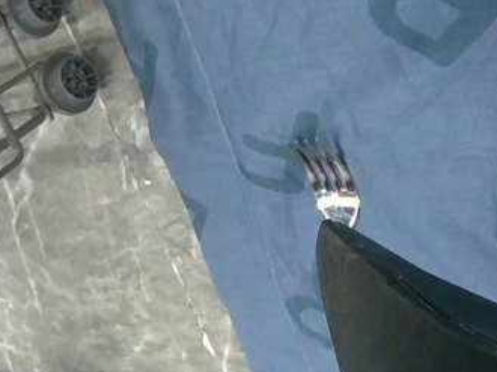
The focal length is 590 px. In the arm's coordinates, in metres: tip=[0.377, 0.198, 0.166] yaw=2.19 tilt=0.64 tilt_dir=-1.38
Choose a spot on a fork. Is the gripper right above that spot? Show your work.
Fork: pixel (330, 179)
Spot straight below the gripper: (354, 40)
Offset right in the image ~ 0.000 m
Offset up in the image ~ -0.074 m
Image right, in the arm's axes = (cos(yaw), sin(yaw)) = (cos(2.19), sin(2.19)) = (-0.580, 0.814)
Image up, in the arm's axes = (-sin(yaw), cos(yaw)) = (-0.814, -0.580)
Move = offset right * image right + offset up * image up = 0.000 * (-0.580, 0.814) + (-0.074) * (-0.814, -0.580) = (0.060, 0.043) m
Target = tip + move = (0.377, 0.198) + (0.060, 0.043) = (0.437, 0.241) m
Distance to move = sqrt(0.060**2 + 0.043**2) = 0.074 m
Lined up (within 0.02 m)? 0.074 >= 0.02, so no
